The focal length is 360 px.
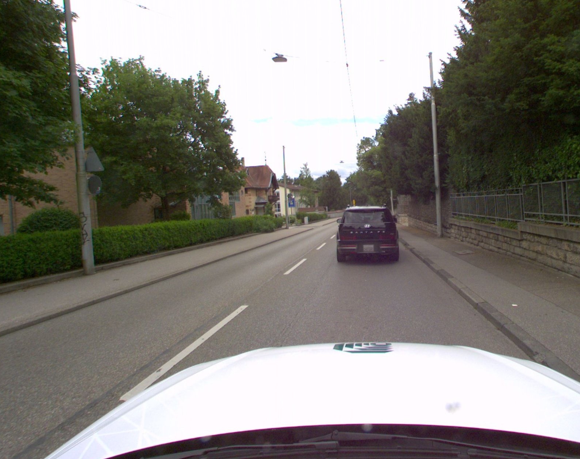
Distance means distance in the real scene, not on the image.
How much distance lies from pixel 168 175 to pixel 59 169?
595 inches

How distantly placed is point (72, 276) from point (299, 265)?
259 inches

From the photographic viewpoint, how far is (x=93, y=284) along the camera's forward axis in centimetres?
1085

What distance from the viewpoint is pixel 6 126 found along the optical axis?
11728mm

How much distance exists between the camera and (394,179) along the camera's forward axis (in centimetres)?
2334

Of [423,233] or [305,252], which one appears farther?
[423,233]

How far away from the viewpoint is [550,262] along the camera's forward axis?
6386 mm

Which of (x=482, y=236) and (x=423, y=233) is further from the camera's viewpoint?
(x=423, y=233)

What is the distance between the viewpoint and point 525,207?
7636 millimetres

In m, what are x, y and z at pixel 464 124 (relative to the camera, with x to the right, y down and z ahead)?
(4.24, -2.53, 7.89)

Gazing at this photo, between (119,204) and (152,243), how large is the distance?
1123cm

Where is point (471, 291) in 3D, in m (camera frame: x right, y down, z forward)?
(3.14, 1.07, 5.71)

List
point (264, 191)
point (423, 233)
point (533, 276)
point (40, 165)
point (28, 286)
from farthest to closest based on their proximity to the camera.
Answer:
point (264, 191)
point (423, 233)
point (40, 165)
point (28, 286)
point (533, 276)

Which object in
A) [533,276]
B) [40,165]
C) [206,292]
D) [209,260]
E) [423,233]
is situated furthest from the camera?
[423,233]

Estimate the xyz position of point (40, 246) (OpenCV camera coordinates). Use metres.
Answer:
(-6.71, 0.42, 11.48)

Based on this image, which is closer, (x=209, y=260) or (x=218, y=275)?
(x=218, y=275)

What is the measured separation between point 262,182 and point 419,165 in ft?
169

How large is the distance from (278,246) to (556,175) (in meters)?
14.8

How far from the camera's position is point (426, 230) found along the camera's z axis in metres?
20.7

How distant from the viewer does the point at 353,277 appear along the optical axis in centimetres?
831

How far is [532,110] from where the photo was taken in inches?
228

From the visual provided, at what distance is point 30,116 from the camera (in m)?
10.7

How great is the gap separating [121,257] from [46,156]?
4450 millimetres
